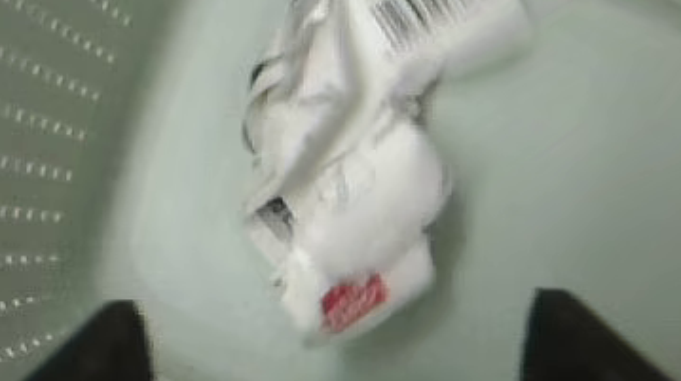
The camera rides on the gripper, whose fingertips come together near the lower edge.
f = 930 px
- sideways offset of the waste paper at 355,145 from fingertips: right 0.005 m
- the waste paper at 355,145 approach depth from fingertips: 0.098 m
